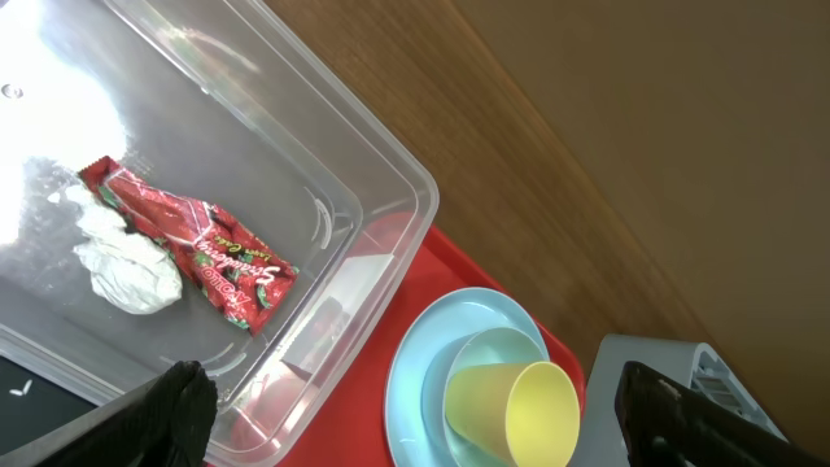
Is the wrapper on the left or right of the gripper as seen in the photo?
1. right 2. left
2
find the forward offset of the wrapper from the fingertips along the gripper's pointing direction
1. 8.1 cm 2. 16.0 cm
2
